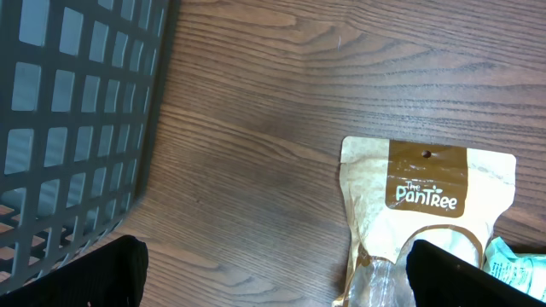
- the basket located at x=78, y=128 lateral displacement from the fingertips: 13.5 cm to the left
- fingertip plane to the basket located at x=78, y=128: 10.7 cm
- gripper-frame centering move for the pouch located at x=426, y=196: 13.8 cm to the right and 7.1 cm down
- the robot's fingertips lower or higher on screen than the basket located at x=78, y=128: lower
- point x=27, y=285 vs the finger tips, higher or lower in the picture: lower
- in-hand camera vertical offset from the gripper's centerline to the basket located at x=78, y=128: 0.5 cm up
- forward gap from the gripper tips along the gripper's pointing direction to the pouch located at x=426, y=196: 13.6 cm
